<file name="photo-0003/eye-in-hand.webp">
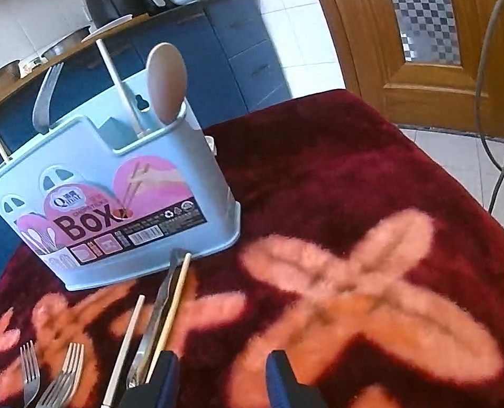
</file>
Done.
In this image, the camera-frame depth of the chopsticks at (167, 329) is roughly 7in.
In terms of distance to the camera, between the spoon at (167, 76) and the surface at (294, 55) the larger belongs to the surface at (294, 55).
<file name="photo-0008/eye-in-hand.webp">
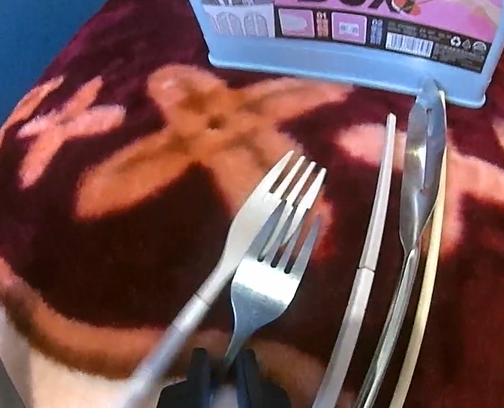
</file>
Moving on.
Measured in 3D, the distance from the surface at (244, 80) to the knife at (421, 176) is 5in.
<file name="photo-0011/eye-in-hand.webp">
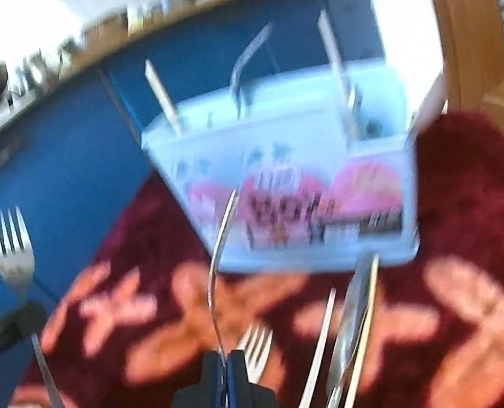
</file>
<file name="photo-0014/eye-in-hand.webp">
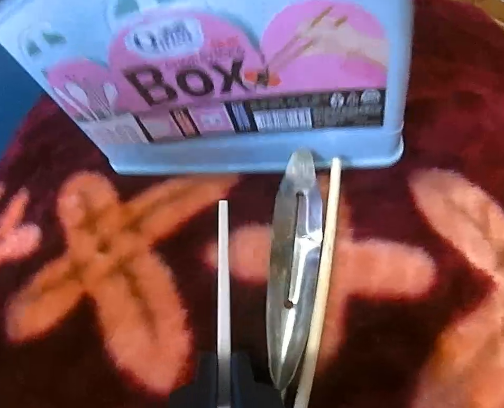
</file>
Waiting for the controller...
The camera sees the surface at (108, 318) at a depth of 6in.
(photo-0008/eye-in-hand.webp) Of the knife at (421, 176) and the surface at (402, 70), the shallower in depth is the knife at (421, 176).
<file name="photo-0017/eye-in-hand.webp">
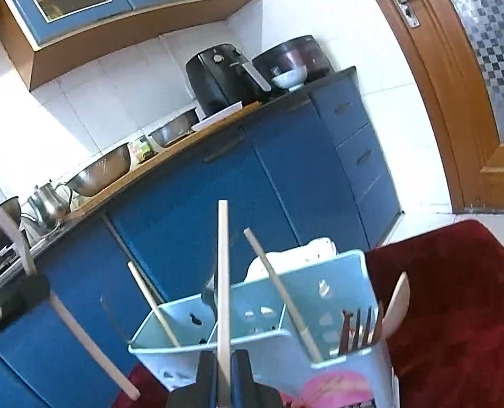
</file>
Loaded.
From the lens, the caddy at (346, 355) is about 7in away.
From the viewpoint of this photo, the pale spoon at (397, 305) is 6in away.
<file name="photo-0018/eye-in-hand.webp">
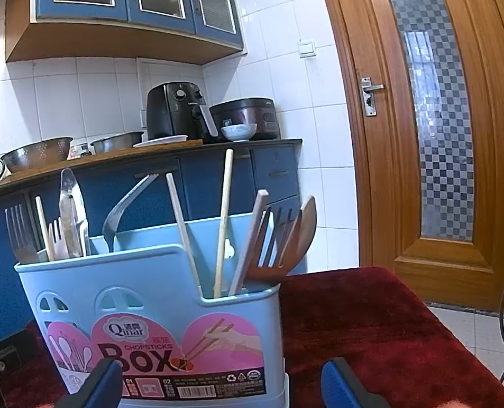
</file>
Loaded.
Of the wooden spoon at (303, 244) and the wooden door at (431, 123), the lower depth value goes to the wooden spoon.
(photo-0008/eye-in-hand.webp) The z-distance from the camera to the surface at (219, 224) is 6in.
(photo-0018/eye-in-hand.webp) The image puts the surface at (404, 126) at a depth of 51in.
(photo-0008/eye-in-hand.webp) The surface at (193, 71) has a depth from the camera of 8in.
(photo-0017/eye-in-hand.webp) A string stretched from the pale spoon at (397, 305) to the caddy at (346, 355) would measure 2in.
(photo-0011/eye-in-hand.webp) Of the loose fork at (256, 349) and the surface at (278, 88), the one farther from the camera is the surface at (278, 88).
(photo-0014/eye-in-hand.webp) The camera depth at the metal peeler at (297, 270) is 5in.
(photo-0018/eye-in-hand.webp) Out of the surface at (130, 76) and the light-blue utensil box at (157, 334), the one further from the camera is the surface at (130, 76).
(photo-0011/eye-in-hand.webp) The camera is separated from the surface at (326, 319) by 8in.
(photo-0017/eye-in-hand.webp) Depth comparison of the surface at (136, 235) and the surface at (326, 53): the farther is the surface at (326, 53).
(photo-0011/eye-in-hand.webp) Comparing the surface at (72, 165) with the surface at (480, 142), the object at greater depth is the surface at (72, 165).
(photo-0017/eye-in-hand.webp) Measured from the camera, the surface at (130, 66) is 50in away.
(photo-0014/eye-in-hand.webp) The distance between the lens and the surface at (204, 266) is 6in.
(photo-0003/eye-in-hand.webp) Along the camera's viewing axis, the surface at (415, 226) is 8in out.
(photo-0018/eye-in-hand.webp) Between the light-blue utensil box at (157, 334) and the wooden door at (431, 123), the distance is 56in.
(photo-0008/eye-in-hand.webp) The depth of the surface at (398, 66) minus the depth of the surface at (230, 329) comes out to 2in.
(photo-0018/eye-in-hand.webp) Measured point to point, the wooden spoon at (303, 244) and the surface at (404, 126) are 53in apart.
